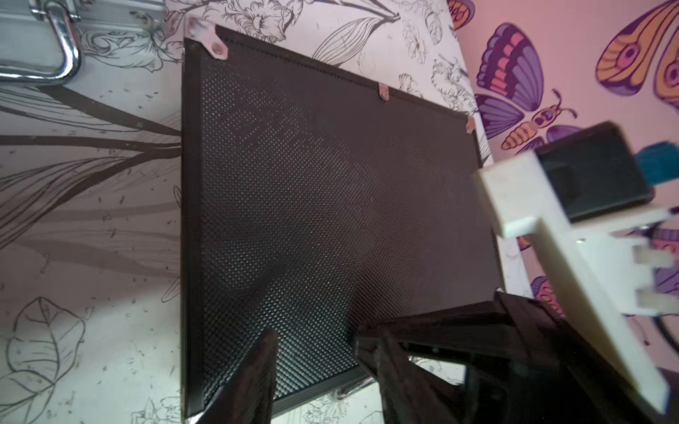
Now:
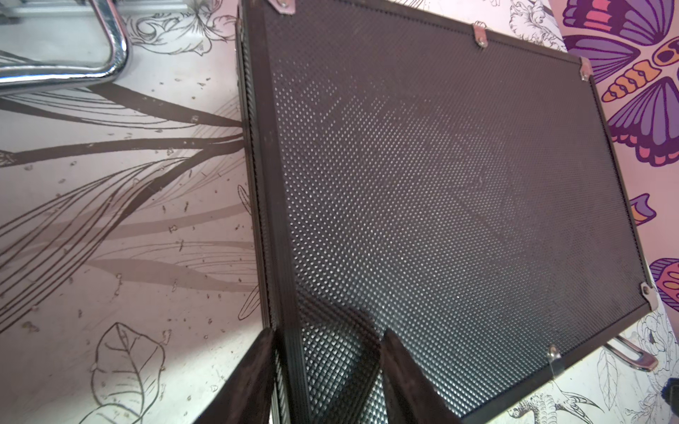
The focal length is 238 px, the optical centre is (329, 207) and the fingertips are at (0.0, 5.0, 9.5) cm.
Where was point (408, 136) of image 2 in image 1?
[313, 160]
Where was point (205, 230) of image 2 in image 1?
[138, 222]
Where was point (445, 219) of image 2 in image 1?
[337, 225]
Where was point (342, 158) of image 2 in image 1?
[255, 172]
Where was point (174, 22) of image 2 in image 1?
[129, 41]
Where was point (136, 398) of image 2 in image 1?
[51, 365]
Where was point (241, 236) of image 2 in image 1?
[171, 230]
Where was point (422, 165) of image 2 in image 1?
[322, 183]
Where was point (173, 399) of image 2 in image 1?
[89, 368]
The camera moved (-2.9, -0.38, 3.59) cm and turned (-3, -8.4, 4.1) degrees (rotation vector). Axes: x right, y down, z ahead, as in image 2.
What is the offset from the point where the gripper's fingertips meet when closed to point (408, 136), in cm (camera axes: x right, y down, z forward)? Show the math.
Same point in image 1: (313, 160)
Lens distortion: small
With the camera's turn undone = (313, 160) rotated by (3, 8.4, -4.1) degrees = (344, 147)
Disparity in x = 344 - 408 = -64 px
Pixels from centre = 344 - 329 = 15 px
Depth = (focal length · move right - pixels from centre · move ahead) / disparity = (238 · (-2.9) - 15 · 3.59) / (-64) = (-690.2 - 53.85) / (-64) = -744.05 / (-64) = 11.6 cm
Right of the camera ≈ 3.9 cm
Down from the camera ≈ -3.3 cm
Offset = (right, down, depth) - fingertips = (3.9, -3.3, 11.6) - (0.0, 5.0, 9.5) = (3.9, -8.3, 2.1) cm
Between the fingers? no
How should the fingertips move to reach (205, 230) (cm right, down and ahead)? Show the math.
Same point in image 1: (138, 222)
Lens distortion: small
With the camera's turn undone = (138, 222) rotated by (3, 8.4, -4.1) degrees = (191, 220)
Disparity in x = 191 - 205 = -14 px
Pixels from centre = 191 - 329 = -138 px
Depth = (focal length · move right - pixels from centre · move ahead) / disparity = (238 · (-2.9) - (-138) · 3.59) / (-14) = (-690.2 - (-495.42)) / (-14) = -194.78 / (-14) = 13.9 cm
Right of the camera = (x - centre x) · depth / focal length = (205 - 329) · 13.9 / 238 = -7.2 cm
Down from the camera = (y - centre y) · depth / focal length = (230 - 207) · 13.9 / 238 = 1.3 cm
Offset = (right, down, depth) - fingertips = (-7.2, 1.3, 13.9) - (0.0, 5.0, 9.5) = (-7.2, -3.7, 4.4) cm
Between the fingers? no
